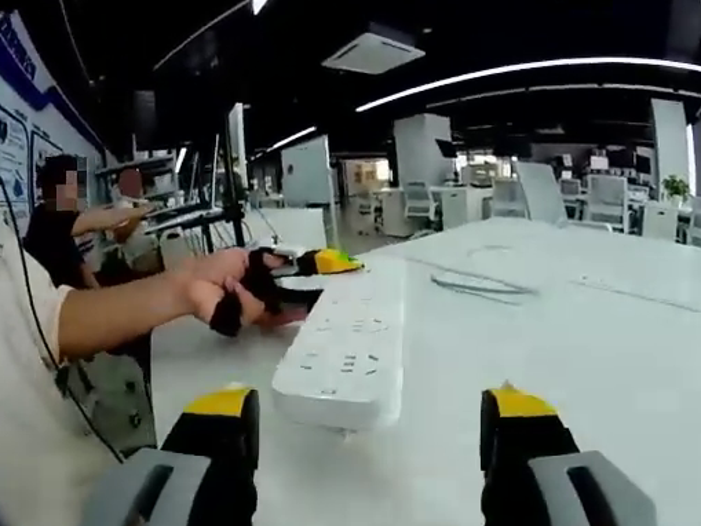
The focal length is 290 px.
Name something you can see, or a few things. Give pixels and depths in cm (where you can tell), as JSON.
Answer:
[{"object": "table", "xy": [646, 354]}, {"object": "power strip", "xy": [343, 351], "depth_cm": 17.6}]

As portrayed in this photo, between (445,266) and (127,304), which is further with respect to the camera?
(445,266)

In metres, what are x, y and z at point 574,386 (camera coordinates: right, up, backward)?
(0.191, -0.108, -0.178)

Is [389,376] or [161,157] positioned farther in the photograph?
[161,157]

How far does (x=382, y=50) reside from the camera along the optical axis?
8.456ft

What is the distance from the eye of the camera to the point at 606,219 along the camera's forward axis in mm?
1935

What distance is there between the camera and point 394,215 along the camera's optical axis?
14.246ft

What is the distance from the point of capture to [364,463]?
0.158 metres

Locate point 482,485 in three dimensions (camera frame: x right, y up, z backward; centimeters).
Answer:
(7.6, -13.4, -12.2)

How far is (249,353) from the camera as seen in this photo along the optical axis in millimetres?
309

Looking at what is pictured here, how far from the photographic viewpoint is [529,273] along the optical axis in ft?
1.488

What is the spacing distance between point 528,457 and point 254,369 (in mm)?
268

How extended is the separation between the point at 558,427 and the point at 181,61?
130.8 cm

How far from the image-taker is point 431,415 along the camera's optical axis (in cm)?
19.4

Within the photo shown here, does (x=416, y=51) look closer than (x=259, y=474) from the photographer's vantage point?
No

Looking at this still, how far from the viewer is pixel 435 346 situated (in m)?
0.286

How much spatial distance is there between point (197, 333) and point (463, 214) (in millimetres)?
3487

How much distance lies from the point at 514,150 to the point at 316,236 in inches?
120.77
